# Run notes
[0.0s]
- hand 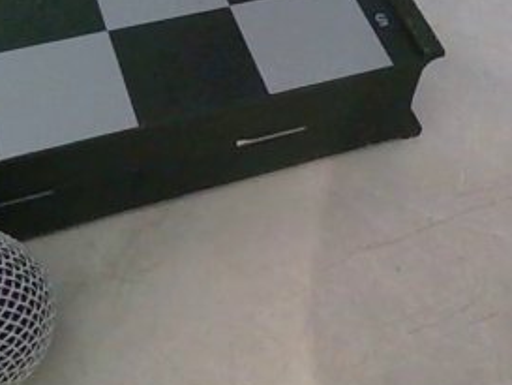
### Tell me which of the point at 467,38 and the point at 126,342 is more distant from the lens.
point at 467,38

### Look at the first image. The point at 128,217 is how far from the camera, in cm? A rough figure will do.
25

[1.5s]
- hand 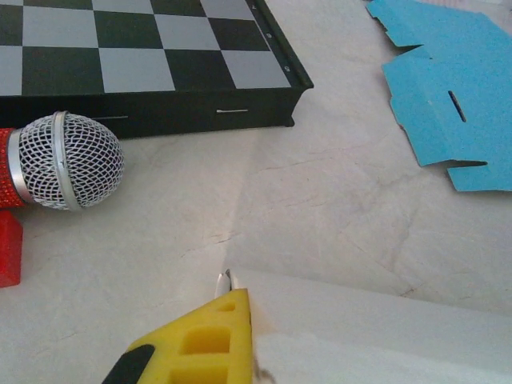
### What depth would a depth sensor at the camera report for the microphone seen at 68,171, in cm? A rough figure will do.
14

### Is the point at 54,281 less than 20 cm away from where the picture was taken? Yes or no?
Yes.

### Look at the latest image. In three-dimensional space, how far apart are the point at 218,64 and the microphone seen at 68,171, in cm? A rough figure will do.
12

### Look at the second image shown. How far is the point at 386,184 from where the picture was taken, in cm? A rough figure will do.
25

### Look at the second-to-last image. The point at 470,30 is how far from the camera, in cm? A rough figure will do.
30

